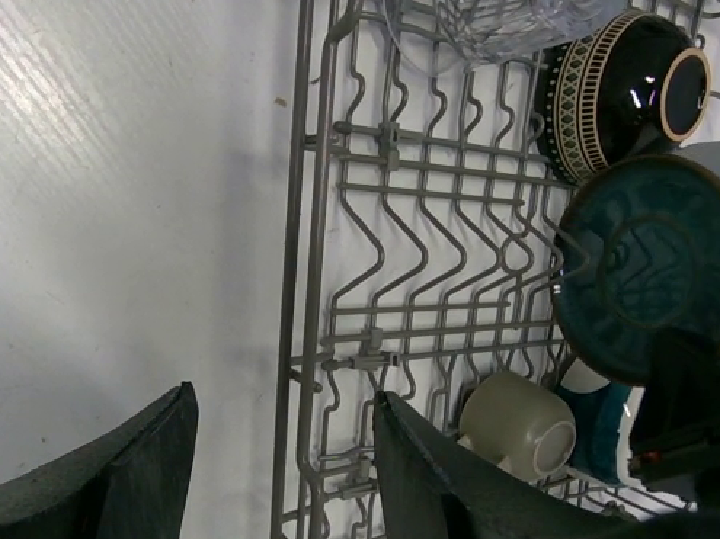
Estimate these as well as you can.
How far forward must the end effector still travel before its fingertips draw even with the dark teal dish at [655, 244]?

About 19.3 centimetres

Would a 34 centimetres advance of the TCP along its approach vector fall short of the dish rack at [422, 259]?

No

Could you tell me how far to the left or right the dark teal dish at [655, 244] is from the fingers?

22.6 centimetres right

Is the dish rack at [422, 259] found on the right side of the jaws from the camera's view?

Yes

